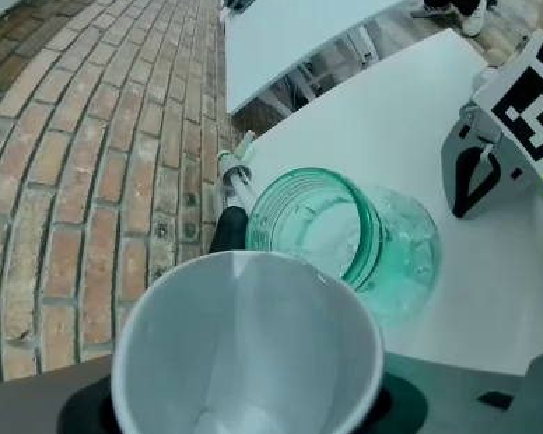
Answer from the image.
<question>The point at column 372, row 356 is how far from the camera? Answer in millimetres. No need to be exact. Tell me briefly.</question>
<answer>About 67 mm.</answer>
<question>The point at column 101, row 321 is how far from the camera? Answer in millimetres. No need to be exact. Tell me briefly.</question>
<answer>About 234 mm.</answer>
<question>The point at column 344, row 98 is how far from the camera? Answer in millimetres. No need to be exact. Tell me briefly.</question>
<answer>About 369 mm.</answer>
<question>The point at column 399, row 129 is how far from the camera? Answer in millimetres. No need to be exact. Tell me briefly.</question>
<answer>About 299 mm.</answer>
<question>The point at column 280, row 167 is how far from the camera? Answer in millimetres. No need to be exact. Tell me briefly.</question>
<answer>About 426 mm.</answer>
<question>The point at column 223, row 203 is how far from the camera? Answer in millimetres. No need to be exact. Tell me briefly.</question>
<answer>About 476 mm.</answer>
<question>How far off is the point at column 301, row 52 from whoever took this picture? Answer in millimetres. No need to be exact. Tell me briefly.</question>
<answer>The point at column 301, row 52 sits about 490 mm away.</answer>
